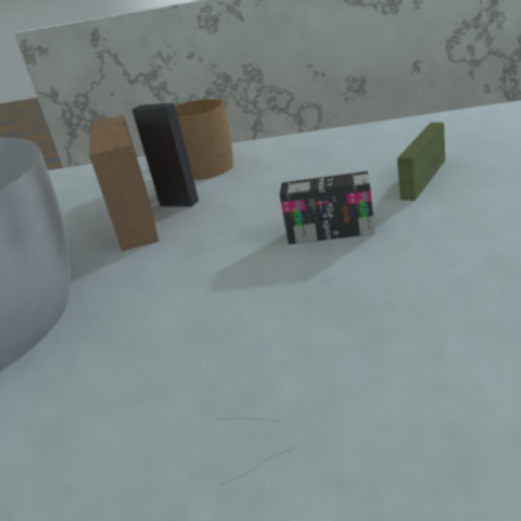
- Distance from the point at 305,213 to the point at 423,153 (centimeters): 14
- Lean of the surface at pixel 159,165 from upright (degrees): 0
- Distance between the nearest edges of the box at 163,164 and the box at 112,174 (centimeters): 1
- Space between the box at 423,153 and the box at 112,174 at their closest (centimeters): 24
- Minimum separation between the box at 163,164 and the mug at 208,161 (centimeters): 5
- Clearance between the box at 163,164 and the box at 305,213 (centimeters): 14
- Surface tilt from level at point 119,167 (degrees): 90
